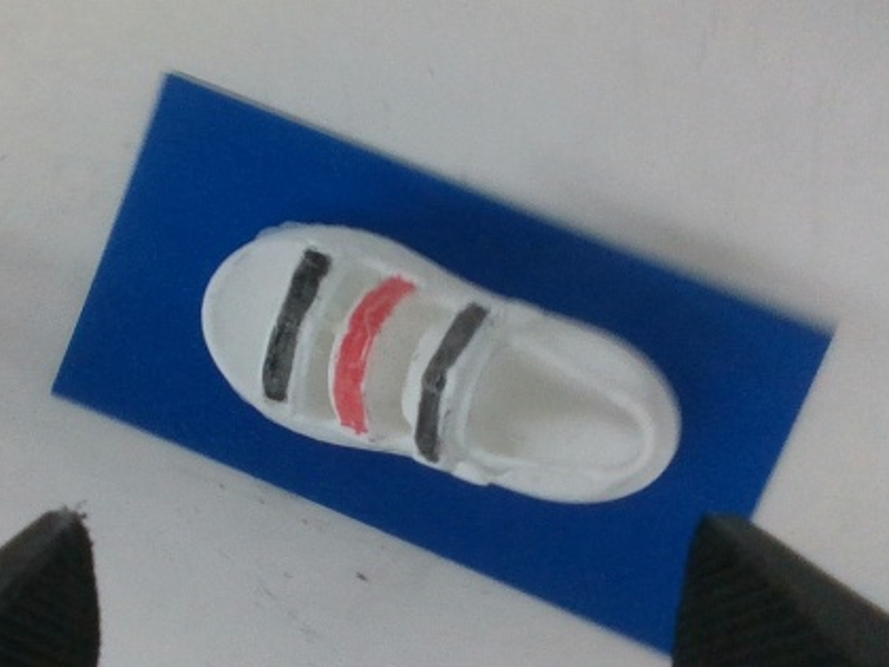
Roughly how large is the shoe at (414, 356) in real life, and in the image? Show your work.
True size ≈ 12.8 cm
Opposite edges: (206, 296), (676, 431)
Size in the image = sqrt((676 - 206)^2 + (431 - 296)^2) = 489 px
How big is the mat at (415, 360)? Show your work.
True size ≈ 19.0 cm
Opposite edges: (110, 239), (759, 497)
Size in the image = sqrt((759 - 110)^2 + (497 - 239)^2) = 698 px
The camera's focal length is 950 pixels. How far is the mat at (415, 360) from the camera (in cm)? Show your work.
Depth = focal length * true size / size in the image = 950 * 19.0 / 698 = 25.9 cm
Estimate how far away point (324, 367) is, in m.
0.23
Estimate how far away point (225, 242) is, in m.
0.27
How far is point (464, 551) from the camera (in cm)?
26.3
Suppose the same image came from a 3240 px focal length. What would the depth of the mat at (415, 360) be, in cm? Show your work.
Depth = focal length * true size / size in the image = 3240 * 19.0 / 698 = 88.2 cm
